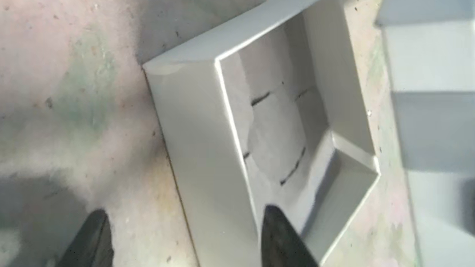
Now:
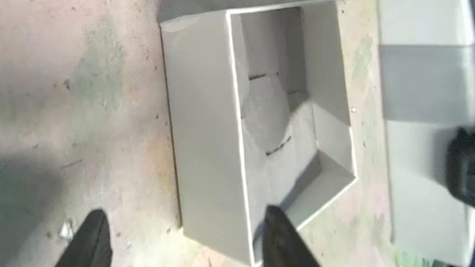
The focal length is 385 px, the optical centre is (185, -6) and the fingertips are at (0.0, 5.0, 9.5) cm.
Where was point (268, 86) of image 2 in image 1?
[273, 104]
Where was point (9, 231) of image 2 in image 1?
out of view
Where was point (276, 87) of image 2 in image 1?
[283, 101]
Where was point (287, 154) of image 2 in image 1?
[302, 171]
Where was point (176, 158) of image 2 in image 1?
[175, 178]
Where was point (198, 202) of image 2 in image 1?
[201, 231]
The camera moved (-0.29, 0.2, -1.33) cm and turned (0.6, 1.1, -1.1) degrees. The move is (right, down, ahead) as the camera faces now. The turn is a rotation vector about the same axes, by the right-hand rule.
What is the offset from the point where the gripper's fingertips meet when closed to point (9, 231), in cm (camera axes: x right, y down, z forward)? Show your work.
Match in image 1: out of view, so can't triangulate
Depth by eye ≈ 9.5 cm
Right of the camera ≈ -4.3 cm
Down from the camera ≈ 5.4 cm
Offset = (right, down, depth) − fingertips = (-4.3, 5.4, 9.5) − (0.0, 5.0, 9.5) = (-4.3, 0.4, 0.0) cm
Between the fingers? maybe
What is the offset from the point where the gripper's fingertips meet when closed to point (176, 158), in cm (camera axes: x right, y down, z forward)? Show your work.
Match in image 1: (175, 178)
Lens distortion: small
Without the rotation = (175, 178) rotated by (-0.6, -1.1, 1.1) degrees = (164, 183)
Parallax in y = 183 − 158 = 25 px
Pixels from centre = 183 − (-6) = 189 px
Depth = (focal length × move down − pixels from centre × move ahead) ÷ parallax = (385 × 0.2 − 189 × (-1.33)) ÷ 25 = (77 − (-251.37)) ÷ 25 = 328.37 ÷ 25 = 13.1 cm
Right of the camera ≈ -0.3 cm
Down from the camera ≈ 5.2 cm
Offset = (right, down, depth) − fingertips = (-0.3, 5.2, 13.1) − (0.0, 5.0, 9.5) = (-0.3, 0.2, 3.6) cm
Between the fingers? no
